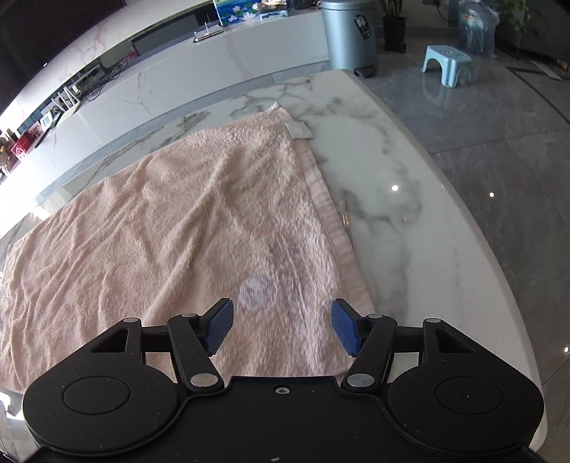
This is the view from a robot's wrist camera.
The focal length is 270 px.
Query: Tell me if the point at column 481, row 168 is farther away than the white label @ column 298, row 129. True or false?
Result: true
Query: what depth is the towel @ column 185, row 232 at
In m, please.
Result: approx. 0.241 m
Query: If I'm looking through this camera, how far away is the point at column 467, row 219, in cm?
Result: approx. 19.3 cm
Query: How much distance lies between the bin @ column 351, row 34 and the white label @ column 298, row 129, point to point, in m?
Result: approx. 0.958 m
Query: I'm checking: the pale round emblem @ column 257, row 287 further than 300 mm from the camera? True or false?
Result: false
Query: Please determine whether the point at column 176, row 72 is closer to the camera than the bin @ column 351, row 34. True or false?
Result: false
